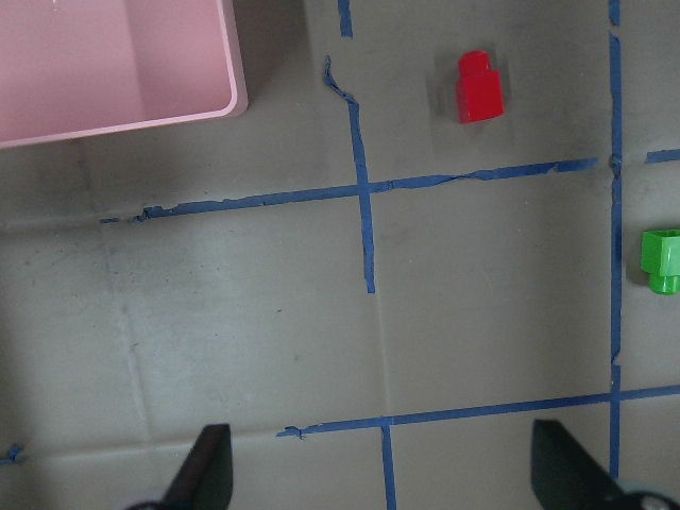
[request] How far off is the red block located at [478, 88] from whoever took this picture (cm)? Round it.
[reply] 42 centimetres from the camera.
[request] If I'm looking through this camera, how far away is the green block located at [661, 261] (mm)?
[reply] Its depth is about 449 millimetres.
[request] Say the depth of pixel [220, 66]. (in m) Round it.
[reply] Roughly 0.44 metres from the viewpoint.
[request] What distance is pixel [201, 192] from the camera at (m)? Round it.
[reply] Looks like 0.46 metres.
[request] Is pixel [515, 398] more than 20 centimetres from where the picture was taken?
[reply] yes
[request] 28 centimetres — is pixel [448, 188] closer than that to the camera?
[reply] no
